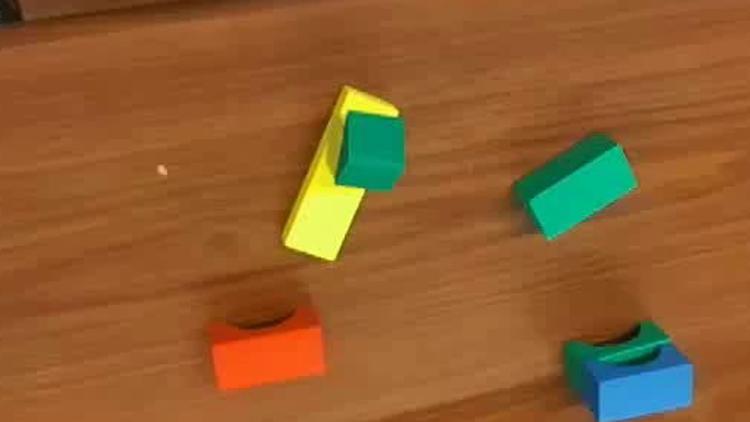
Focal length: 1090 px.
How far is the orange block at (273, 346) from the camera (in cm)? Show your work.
Physical size ~ 6.1 cm
Edges: (213, 358), (322, 338)
Size in pixels = sqrt((322 - 213)**2 + (358 - 338)**2) = 111 px
Distance from the camera = focal length * physical size / size in pixels = 1090 * 6.1 / 111 = 59.9 cm
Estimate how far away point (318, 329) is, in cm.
61.5
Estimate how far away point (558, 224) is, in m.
0.606
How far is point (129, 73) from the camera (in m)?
0.537
